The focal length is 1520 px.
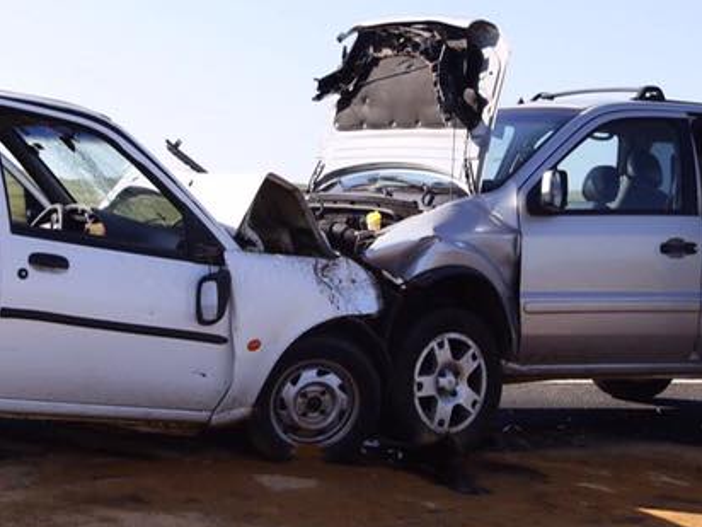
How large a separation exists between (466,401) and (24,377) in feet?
8.71

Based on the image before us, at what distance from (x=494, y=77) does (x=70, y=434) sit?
3.37 metres

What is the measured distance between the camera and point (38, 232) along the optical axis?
7.00 metres

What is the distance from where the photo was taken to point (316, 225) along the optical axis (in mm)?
8067

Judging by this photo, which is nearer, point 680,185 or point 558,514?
point 558,514

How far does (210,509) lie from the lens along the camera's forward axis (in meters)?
6.79

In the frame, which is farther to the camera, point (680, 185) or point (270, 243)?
point (680, 185)

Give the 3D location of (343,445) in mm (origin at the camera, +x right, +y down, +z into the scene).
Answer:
(-42, 953, 7992)

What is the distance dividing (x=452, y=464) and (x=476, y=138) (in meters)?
2.18

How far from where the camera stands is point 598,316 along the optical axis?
906cm

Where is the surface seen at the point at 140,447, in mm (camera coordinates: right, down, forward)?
(-1115, 974, 8050)

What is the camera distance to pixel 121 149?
755 cm

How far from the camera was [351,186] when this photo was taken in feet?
32.3

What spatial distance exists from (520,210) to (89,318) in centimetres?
290

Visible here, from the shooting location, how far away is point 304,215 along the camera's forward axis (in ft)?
26.4

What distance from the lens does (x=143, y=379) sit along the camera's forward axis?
23.8 ft

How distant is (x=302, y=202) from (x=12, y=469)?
79.5 inches

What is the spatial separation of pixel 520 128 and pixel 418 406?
2.21 metres

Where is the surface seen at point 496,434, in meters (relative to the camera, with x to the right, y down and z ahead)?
(0.92, 1.07, 9.68)

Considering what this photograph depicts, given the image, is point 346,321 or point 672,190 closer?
point 346,321

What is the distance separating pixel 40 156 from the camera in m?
7.34
